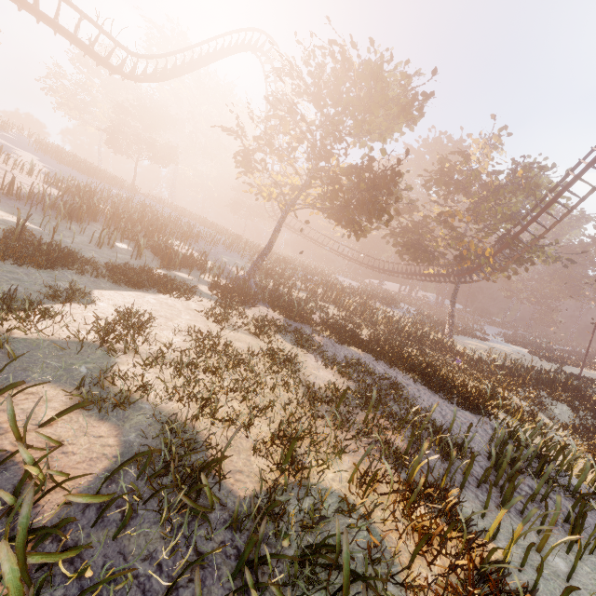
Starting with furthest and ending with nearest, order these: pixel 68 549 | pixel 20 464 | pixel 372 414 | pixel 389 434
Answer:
pixel 372 414, pixel 389 434, pixel 20 464, pixel 68 549

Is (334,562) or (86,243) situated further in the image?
(86,243)

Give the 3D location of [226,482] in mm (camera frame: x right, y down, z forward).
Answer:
(-1037, 2690, 4336)

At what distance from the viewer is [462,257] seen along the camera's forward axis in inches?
1095

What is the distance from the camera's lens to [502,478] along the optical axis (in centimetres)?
728

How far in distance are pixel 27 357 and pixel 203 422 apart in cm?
336

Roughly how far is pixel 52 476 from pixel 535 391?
927 inches

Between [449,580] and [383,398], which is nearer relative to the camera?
[449,580]

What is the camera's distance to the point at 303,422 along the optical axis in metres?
6.38

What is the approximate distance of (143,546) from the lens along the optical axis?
3.17 metres

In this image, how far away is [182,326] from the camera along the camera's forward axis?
9336mm

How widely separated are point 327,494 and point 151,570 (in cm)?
248

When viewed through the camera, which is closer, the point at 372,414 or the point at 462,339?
the point at 372,414

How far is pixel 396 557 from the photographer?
3.81 m

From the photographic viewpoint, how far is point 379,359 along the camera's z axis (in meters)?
14.1

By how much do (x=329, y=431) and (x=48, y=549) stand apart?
492 centimetres

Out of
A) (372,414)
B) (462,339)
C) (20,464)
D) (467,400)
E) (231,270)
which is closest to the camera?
(20,464)

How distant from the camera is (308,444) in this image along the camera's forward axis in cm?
548

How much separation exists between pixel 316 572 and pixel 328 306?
2067cm

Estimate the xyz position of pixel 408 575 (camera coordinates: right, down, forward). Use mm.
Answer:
(1374, 3450, 3711)

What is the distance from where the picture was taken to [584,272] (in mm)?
77625

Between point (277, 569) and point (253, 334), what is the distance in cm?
770

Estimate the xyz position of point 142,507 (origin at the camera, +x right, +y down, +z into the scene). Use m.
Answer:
(-1.86, 2.50, 3.56)
